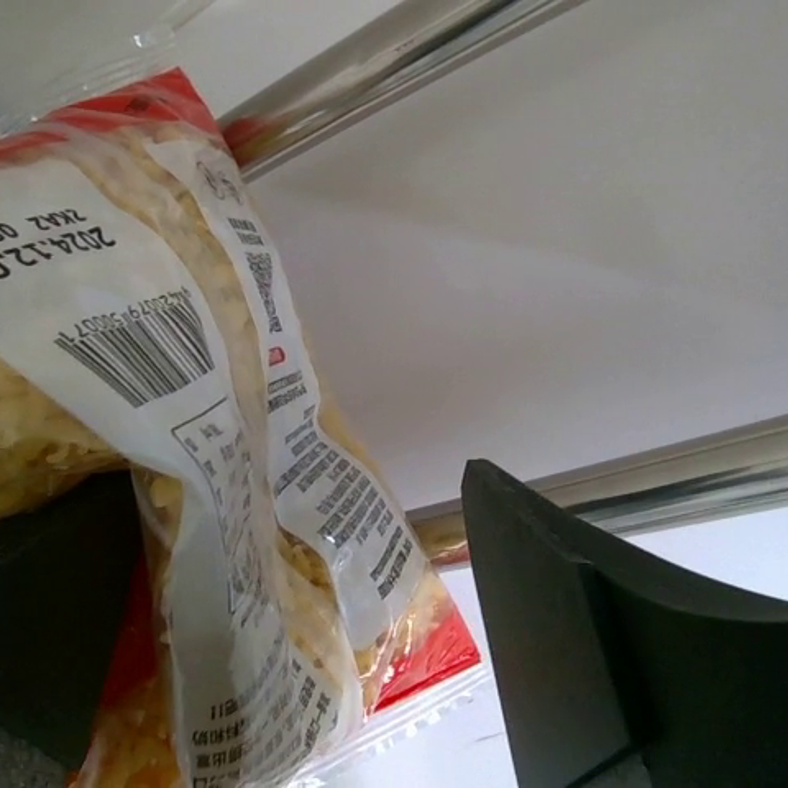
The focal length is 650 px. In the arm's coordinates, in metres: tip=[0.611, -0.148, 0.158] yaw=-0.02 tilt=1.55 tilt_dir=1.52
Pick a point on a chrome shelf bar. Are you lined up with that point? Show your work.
Chrome shelf bar: at (380, 68)
Where the gripper would land if lowered straight down: (273, 482)
Offset right in the image ~ -0.011 m (as if seen from straight overhead; perspective puts the point's pixel right of the landing spot)
Offset up in the image ~ 0.135 m
Image right, in the arm's axes = (cos(yaw), sin(yaw)) = (cos(-0.02), sin(-0.02)) = (1.000, -0.020)
Image up, in the arm's axes = (-sin(yaw), cos(yaw)) = (0.020, 1.000)
Move = offset right * image right + offset up * image up = -0.011 * (1.000, -0.020) + 0.135 * (0.020, 1.000) = (-0.008, 0.135) m
New position = tip + move = (0.611, -0.148) + (-0.008, 0.135) = (0.603, -0.013) m
Distance to move = sqrt((-0.008)**2 + 0.135**2) = 0.135 m
Lined up (within 0.02 m)? 0.135 >= 0.02, so no
